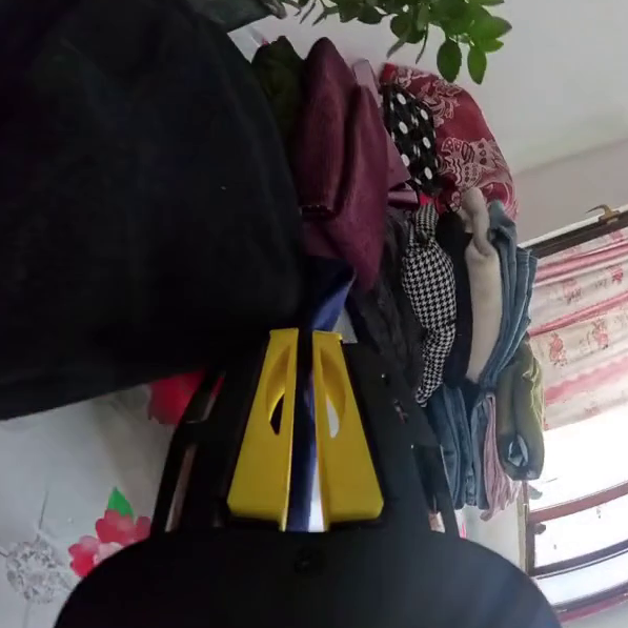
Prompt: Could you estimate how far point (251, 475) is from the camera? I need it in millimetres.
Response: 65 mm

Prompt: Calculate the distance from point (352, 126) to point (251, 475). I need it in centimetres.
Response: 35.9 cm

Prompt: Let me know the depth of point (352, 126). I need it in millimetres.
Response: 307 mm

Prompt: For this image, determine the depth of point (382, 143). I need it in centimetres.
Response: 38.7 cm

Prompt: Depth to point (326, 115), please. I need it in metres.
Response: 0.273 m

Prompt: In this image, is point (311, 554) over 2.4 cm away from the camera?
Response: Yep

